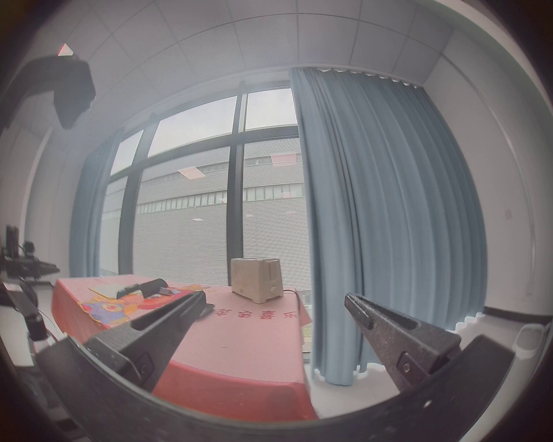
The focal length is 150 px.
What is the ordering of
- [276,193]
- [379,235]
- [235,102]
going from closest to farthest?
[379,235] → [276,193] → [235,102]

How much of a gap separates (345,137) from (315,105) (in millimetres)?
305

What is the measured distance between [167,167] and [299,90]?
1471 millimetres

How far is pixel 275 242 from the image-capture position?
3.439 feet

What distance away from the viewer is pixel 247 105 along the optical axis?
1268 millimetres

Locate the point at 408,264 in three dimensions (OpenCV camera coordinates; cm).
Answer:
(74.1, 24.5, 65.7)

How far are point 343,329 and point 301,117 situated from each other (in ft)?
4.373

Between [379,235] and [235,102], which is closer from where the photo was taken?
[379,235]

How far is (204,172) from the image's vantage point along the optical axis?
125.1 cm

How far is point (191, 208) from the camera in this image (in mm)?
1222

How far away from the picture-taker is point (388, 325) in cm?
5.2

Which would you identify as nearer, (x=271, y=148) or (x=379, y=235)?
(x=379, y=235)

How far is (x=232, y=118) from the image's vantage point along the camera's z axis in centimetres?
130.1

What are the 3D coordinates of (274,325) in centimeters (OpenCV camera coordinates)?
(-0.4, 21.6, 27.4)

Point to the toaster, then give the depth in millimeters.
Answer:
[257, 279], 493 millimeters

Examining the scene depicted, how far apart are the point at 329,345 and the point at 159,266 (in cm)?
156.3

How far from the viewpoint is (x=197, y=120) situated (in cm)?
138.9

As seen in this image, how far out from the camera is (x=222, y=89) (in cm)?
135.2
